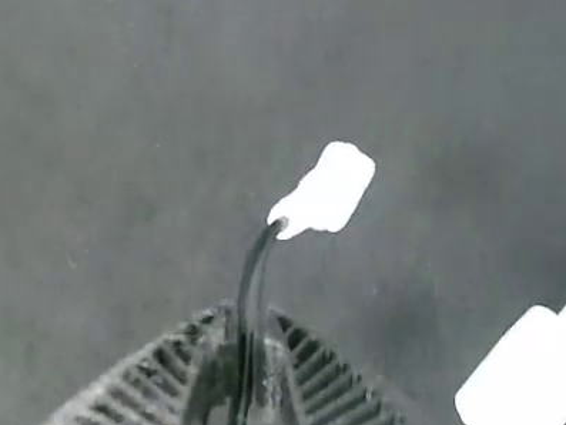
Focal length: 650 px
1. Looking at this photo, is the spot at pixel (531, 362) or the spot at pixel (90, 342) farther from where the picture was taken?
spot at pixel (90, 342)
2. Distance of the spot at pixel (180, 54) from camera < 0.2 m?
nope
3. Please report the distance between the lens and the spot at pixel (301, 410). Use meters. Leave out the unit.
0.101
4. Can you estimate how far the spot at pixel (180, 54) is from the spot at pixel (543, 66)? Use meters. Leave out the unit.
0.142
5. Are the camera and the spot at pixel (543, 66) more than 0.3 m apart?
nope
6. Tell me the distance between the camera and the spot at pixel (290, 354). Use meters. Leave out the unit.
0.116
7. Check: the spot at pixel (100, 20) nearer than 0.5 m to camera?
yep
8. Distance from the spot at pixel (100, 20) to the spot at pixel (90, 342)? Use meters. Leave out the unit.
0.132
